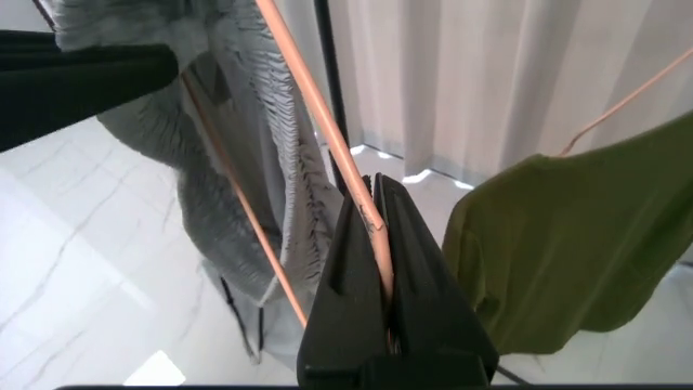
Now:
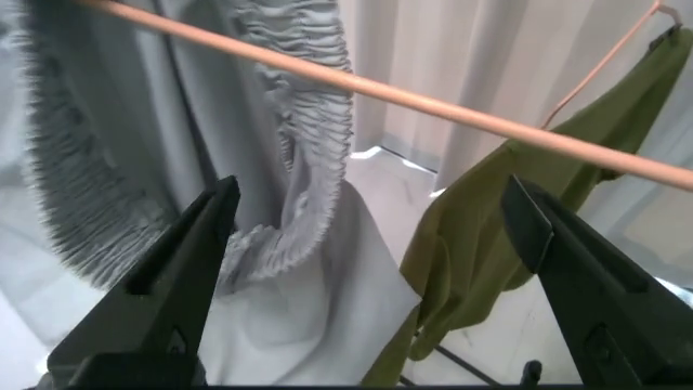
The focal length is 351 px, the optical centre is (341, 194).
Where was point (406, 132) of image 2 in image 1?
[456, 153]
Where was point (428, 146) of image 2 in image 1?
[480, 166]
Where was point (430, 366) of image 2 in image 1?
out of view
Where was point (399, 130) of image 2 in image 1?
[448, 152]
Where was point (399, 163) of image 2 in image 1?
[451, 184]
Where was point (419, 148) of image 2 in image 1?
[471, 169]
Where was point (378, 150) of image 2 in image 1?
[428, 172]
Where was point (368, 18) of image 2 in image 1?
[411, 50]
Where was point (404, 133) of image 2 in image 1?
[454, 155]
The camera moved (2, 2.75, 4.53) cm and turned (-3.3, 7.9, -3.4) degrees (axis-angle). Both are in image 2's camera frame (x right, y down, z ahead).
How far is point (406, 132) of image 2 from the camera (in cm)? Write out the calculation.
Match in image 1: (456, 153)
Lens distortion: small
With the camera's turn undone = (456, 153) rotated by (3.3, -7.9, 3.4) degrees = (408, 139)
Shift in y = 139 - 132 = 7 px, too small to triangulate
Depth ≈ 152.9 cm
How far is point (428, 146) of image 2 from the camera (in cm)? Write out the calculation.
Match in image 1: (480, 166)
Lens distortion: small
With the camera's turn undone = (480, 166) rotated by (3.3, -7.9, 3.4) degrees = (429, 154)
Shift in y = 154 - 146 = 8 px, too small to triangulate
Depth ≈ 149.9 cm
